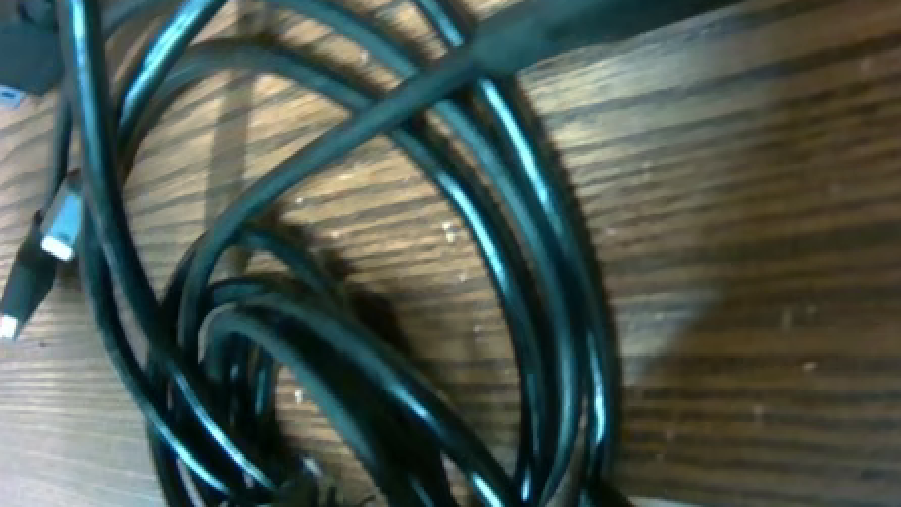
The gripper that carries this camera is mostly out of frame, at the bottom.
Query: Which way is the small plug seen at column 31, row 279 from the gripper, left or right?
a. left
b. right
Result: a. left
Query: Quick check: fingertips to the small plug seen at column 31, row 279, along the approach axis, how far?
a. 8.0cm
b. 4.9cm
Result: a. 8.0cm
